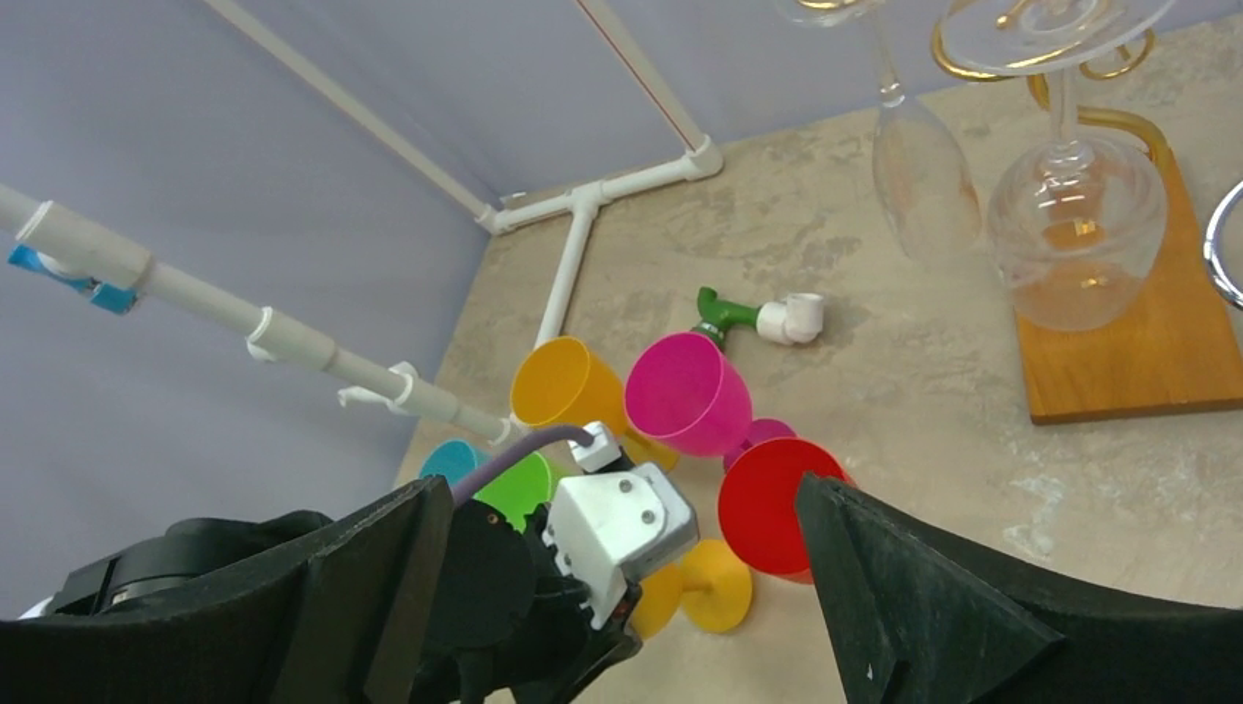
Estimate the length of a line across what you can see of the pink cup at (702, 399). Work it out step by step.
Actual span ~ 9.8 cm
Edges: (634, 365), (750, 423)
Apparent span = sqrt((750 - 634)**2 + (423 - 365)**2) = 130 px
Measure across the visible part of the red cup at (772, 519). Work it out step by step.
Actual span ~ 8.2 cm
Edges: (752, 566), (807, 440)
Apparent span = sqrt((807 - 752)**2 + (566 - 440)**2) = 137 px
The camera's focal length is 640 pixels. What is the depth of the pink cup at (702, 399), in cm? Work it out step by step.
Distance from the camera = focal length * actual span / apparent span = 640 * 9.8 / 130 = 48.2 cm
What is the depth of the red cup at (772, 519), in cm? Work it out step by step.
Distance from the camera = focal length * actual span / apparent span = 640 * 8.2 / 137 = 38.3 cm
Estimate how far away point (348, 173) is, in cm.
86.7
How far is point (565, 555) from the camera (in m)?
0.316
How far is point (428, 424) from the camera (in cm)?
90.0
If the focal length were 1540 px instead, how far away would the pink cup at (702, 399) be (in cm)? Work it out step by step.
Distance from the camera = focal length * actual span / apparent span = 1540 * 9.8 / 130 = 116.1 cm
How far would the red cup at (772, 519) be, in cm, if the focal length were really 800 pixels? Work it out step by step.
Distance from the camera = focal length * actual span / apparent span = 800 * 8.2 / 137 = 47.9 cm
